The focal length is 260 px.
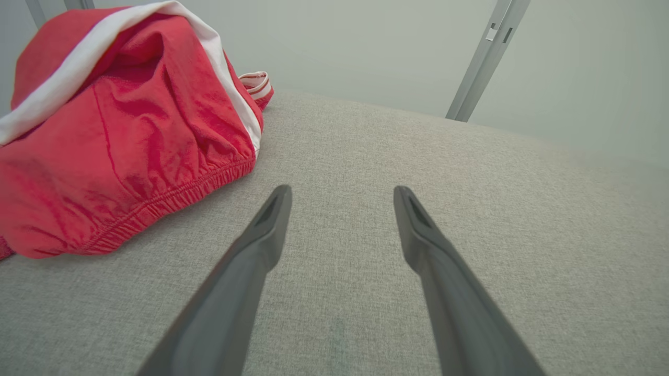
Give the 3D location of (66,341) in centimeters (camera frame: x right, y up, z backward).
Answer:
(-15.1, -9.2, -13.1)

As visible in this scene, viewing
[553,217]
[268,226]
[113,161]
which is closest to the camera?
[268,226]

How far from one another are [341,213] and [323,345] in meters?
0.101

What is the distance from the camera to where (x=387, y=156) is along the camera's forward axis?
29.6 cm

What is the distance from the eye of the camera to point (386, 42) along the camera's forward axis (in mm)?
626

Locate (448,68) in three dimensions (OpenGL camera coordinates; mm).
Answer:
(297, 289, -655)

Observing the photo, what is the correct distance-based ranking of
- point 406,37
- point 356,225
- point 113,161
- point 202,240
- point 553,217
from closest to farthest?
point 113,161 < point 202,240 < point 356,225 < point 553,217 < point 406,37

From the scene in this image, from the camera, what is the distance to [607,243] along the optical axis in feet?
0.799

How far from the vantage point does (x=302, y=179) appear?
246 millimetres

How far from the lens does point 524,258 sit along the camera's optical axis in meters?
0.214

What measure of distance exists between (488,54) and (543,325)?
664 mm

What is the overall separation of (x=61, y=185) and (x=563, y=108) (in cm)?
100.4

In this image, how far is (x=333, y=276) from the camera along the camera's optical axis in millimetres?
180

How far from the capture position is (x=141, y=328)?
14.2 cm

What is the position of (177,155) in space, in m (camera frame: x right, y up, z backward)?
(-0.103, 0.016, -0.164)

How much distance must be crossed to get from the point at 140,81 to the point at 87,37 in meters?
0.040

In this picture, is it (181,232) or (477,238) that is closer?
(181,232)

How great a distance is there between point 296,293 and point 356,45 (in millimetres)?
628

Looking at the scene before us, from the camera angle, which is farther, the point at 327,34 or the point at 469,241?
the point at 327,34

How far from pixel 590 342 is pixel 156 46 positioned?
14.51 inches

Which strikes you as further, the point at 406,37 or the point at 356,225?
the point at 406,37

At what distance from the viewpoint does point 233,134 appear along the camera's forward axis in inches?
8.15

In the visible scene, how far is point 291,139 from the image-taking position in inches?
11.67
